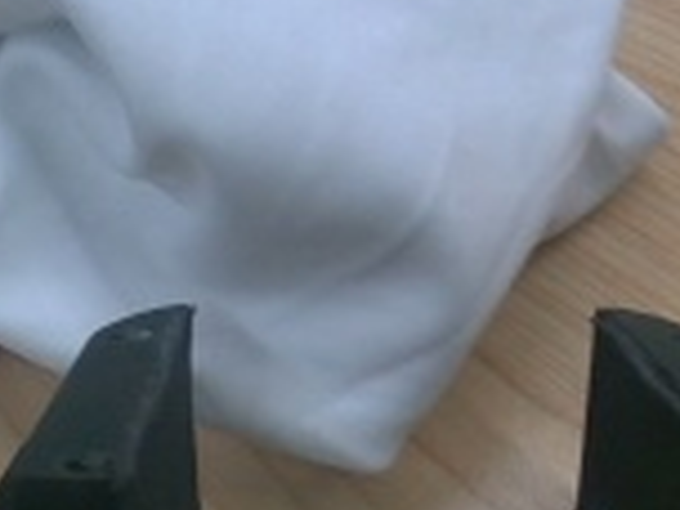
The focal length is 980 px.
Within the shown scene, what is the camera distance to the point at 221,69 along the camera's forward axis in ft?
0.29

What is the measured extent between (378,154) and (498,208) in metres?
0.01

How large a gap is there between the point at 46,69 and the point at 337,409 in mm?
47

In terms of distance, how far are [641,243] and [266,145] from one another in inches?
2.89

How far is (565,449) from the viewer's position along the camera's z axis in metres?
0.12

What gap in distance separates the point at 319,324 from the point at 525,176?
0.03 metres

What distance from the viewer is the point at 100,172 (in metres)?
0.10

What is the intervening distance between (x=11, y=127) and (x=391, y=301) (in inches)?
1.94

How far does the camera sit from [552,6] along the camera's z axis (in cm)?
10.5

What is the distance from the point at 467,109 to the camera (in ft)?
0.31

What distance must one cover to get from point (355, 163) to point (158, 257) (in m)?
0.03

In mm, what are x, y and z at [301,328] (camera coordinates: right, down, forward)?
(-4, 8, 98)

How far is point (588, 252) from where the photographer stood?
0.467ft

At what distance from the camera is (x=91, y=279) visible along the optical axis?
0.11 m

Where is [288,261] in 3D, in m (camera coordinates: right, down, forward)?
(-0.005, 0.001, 0.097)

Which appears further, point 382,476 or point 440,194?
point 382,476

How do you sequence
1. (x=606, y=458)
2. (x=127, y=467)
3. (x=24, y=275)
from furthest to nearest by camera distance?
1. (x=24, y=275)
2. (x=606, y=458)
3. (x=127, y=467)

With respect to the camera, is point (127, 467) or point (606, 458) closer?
point (127, 467)

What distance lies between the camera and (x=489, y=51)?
0.313 ft

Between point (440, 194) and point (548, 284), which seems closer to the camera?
point (440, 194)

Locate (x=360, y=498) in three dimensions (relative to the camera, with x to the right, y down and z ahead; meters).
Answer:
(0.002, 0.031, 0.122)

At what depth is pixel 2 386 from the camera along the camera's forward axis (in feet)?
0.45

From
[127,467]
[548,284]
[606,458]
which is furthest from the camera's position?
[548,284]
